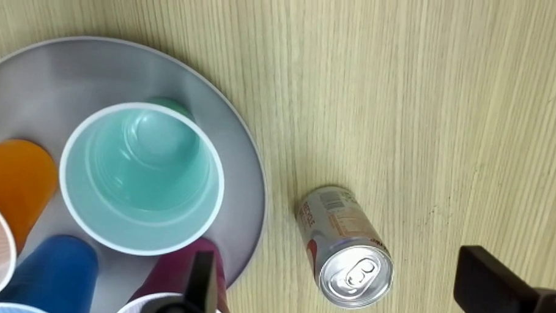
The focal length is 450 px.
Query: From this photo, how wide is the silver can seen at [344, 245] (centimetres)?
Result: 5.1 cm
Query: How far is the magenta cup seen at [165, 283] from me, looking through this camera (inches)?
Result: 12.8 in
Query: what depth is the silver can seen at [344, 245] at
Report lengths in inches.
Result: 12.0 in
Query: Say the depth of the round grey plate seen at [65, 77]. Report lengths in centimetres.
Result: 34.3 cm
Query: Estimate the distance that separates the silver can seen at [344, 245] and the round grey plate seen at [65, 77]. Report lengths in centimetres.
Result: 24.4 cm
